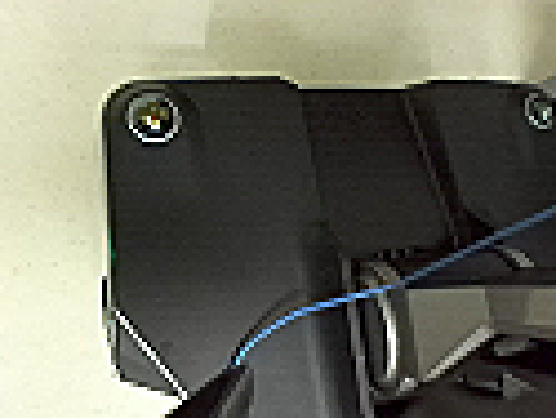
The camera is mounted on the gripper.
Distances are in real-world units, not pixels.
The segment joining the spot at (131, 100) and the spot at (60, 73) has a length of 37 centimeters.
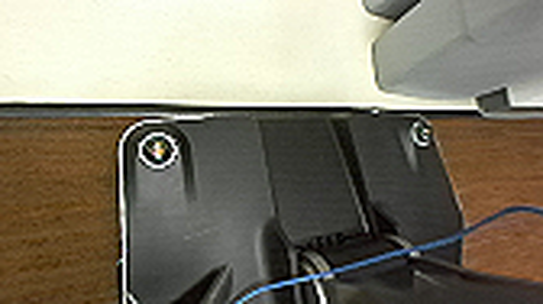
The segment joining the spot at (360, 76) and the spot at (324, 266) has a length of 73 centimeters.
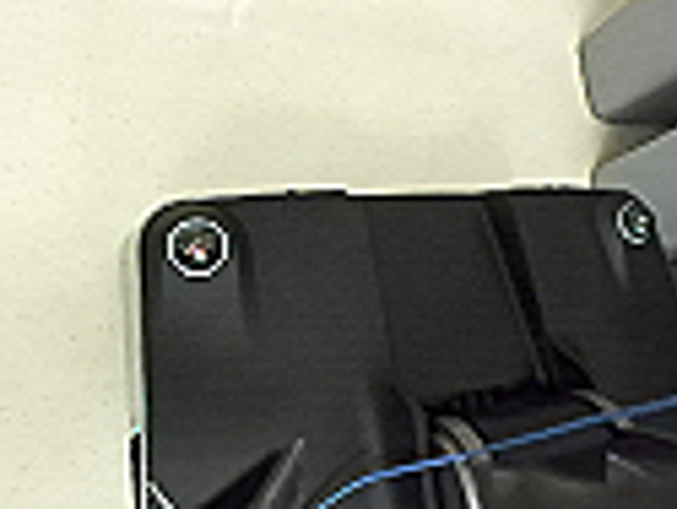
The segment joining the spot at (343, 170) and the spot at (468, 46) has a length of 40 centimeters.
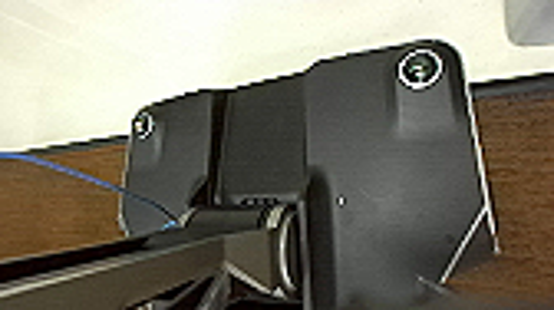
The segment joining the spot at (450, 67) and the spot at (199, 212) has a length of 40 centimeters.
